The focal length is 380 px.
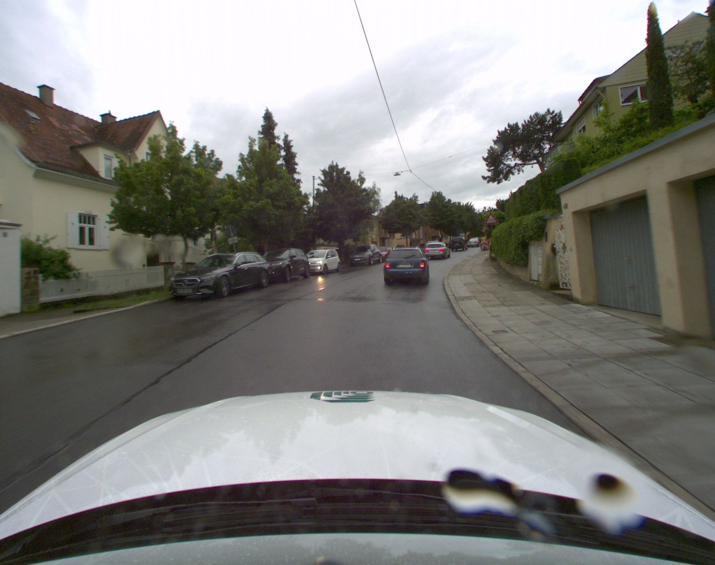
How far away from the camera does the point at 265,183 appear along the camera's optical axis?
2063cm

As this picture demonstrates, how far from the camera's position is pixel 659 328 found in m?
6.14

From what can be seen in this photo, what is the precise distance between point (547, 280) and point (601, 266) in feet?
7.75

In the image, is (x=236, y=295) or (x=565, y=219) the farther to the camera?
(x=236, y=295)

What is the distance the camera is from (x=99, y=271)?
711 inches

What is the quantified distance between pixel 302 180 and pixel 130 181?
20135 mm

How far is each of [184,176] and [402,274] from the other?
933 cm

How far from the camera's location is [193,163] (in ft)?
48.1

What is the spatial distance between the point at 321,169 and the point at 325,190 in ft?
11.7

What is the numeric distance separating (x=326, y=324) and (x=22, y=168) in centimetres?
1643

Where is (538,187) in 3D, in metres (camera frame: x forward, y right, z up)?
(12.78, 5.91, 3.11)

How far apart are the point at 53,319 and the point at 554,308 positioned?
12.3m

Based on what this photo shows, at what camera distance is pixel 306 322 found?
781 cm

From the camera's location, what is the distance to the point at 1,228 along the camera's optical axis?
37.2 feet

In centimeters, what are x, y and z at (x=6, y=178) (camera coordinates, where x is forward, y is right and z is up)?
(1538, -1516, 442)

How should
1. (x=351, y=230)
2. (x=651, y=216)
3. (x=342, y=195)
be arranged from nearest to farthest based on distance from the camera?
(x=651, y=216) < (x=342, y=195) < (x=351, y=230)

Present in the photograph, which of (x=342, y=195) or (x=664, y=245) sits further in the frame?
(x=342, y=195)

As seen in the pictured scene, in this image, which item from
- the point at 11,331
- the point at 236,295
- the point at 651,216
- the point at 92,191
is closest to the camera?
the point at 651,216

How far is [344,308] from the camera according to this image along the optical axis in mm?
9657

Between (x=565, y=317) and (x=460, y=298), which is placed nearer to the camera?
(x=565, y=317)

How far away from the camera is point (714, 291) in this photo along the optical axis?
5465mm

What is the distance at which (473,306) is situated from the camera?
9409 mm

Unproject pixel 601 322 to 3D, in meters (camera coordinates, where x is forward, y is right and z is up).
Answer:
(6.86, 4.10, -0.65)
